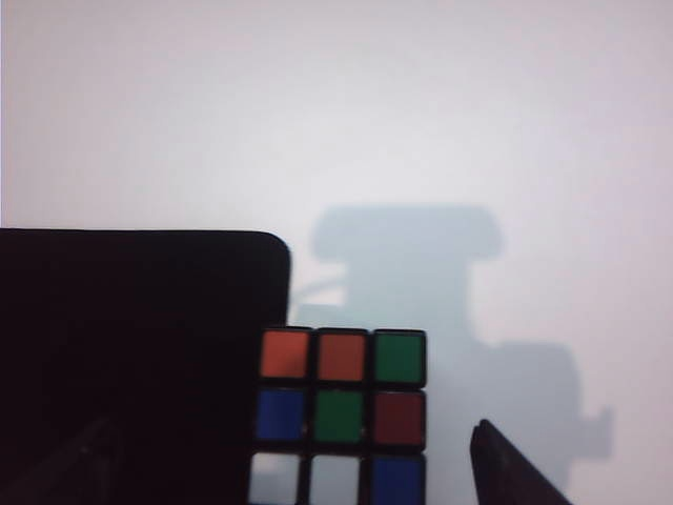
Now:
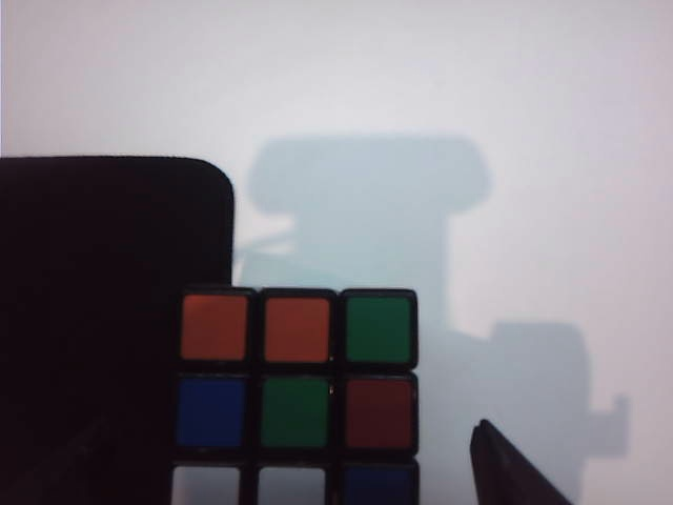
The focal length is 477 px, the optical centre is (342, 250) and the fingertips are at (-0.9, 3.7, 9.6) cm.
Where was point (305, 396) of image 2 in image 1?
[345, 405]
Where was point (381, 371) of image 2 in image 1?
[400, 389]
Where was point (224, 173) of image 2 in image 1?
[285, 243]
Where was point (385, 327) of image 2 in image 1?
[403, 357]
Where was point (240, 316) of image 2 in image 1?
[302, 346]
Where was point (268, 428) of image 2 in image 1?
[319, 427]
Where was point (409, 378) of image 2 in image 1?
[420, 394]
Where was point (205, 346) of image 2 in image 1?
[278, 367]
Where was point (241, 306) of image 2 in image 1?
[303, 340]
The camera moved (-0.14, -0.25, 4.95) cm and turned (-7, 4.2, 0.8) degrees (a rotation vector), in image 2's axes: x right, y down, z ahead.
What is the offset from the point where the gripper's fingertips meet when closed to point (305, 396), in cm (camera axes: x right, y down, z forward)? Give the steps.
Match in image 1: (345, 405)
Lens distortion: small
Without the rotation = (345, 405) rotated by (7, -4.2, -0.8) degrees = (312, 343)
Parallax in y = 343 - 396 = -53 px
Pixels from centre = 343 - 250 = 93 px
Depth = (focal length * move down - pixels from centre * move ahead) / parallax = (477 * (-0.25) - 93 * 4.95) / (-53) = (-119.25 - 460.35) / (-53) = -579.6 / (-53) = 10.9 cm
Right of the camera = (x - centre x) * depth / focal length = (305 - 342) * 10.9 / 477 = -0.8 cm
Down from the camera = (y - centre y) * depth / focal length = (396 - 250) * 10.9 / 477 = 3.3 cm
From the fingertips = (right, down, depth) - fingertips = (-0.8, 3.3, 10.9) - (-0.9, 3.7, 9.6) = (0.1, -0.4, 1.3) cm
Would closing now pinch that exact spot? maybe
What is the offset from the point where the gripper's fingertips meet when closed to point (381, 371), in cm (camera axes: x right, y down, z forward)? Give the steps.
Match in image 1: (400, 389)
Lens distortion: small
Without the rotation = (400, 389) rotated by (7, -4.2, -0.8) degrees = (365, 326)
Parallax in y = 326 - 371 = -45 px
Pixels from centre = 326 - 250 = 76 px
Depth = (focal length * move down - pixels from centre * move ahead) / parallax = (477 * (-0.25) - 76 * 4.95) / (-45) = (-119.25 - 376.2) / (-45) = -495.45 / (-45) = 11.0 cm
Right of the camera = (x - centre x) * depth / focal length = (381 - 342) * 11.0 / 477 = 0.9 cm
Down from the camera = (y - centre y) * depth / focal length = (371 - 250) * 11.0 / 477 = 2.8 cm
From the fingertips = (right, down, depth) - fingertips = (0.9, 2.8, 11.0) - (-0.9, 3.7, 9.6) = (1.8, -0.9, 1.4) cm
Would closing now pinch that exact spot? no
